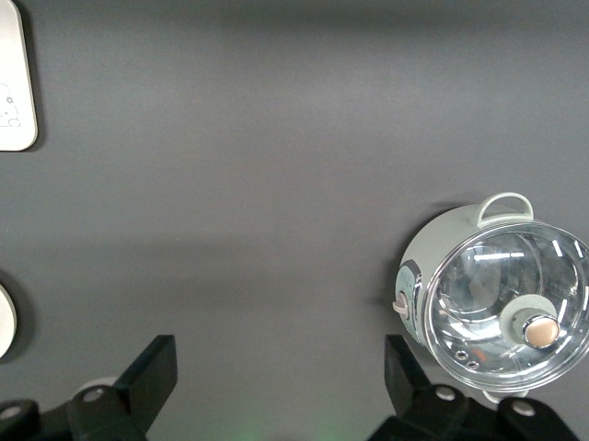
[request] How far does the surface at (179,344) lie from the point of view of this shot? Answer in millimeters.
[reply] 619mm
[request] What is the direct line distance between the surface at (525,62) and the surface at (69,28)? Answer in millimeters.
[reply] 669mm
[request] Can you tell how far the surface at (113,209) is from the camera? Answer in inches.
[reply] 22in
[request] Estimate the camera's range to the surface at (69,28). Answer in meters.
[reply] 0.51m
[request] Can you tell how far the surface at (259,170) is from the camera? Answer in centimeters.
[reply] 55cm
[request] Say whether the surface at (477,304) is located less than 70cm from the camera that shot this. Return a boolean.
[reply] true
